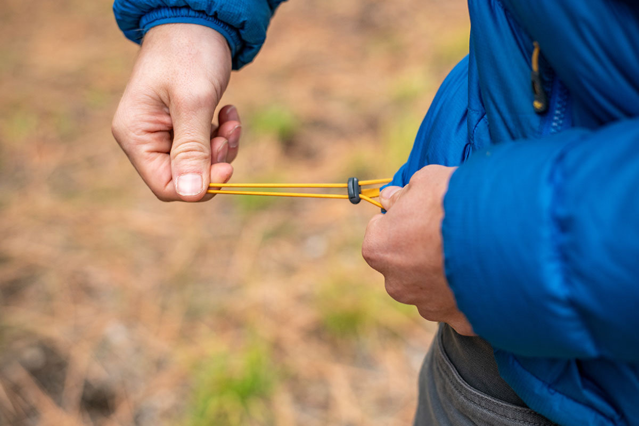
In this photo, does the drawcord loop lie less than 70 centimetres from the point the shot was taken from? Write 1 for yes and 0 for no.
1
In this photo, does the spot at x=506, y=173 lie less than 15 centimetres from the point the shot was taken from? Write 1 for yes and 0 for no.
0
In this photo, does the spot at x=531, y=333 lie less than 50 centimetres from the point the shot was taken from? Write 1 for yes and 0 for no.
1
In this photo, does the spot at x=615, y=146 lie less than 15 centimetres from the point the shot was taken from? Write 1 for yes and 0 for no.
0
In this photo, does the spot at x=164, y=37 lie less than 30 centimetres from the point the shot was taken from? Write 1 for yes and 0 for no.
0
